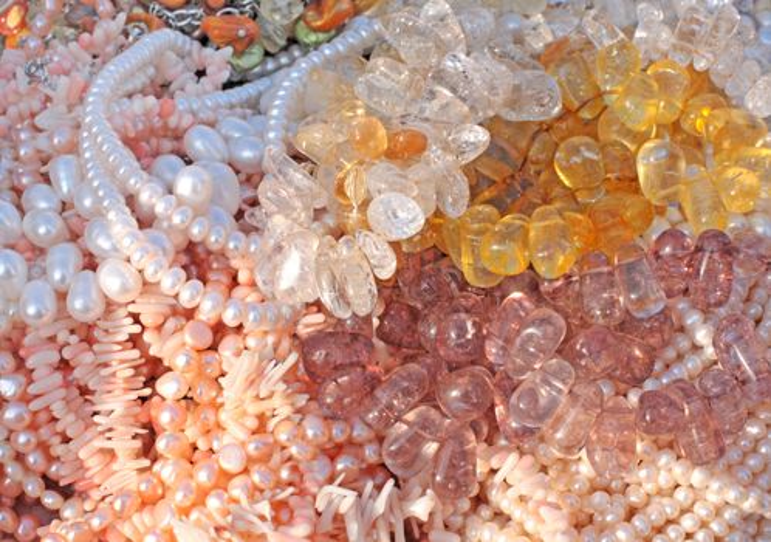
The orange gemstone bead at pixel x=231, y=31 sits 15.6 inches from the camera.
In camera coordinates, the point at x=486, y=17 has a depth of 15.2 inches.
In this image, the depth of the yellow amber bead at pixel x=472, y=243 is roughly 14.0 inches.
In this image, the depth of the chunky amber bead at pixel x=550, y=243 is roughly 13.8 inches.
Along the camera's viewing axis, the translucent crystal bead at pixel x=613, y=440 is 13.7 inches out.
In this image, the depth of the pink quartz bead at pixel x=695, y=425 is roughly 13.7 inches.
The chunky amber bead at pixel x=550, y=243 and the orange gemstone bead at pixel x=231, y=31 sit about 3.9 inches from each other.
The estimated depth of the frosted crystal bead at pixel x=389, y=85 from the camera is 14.4 inches.
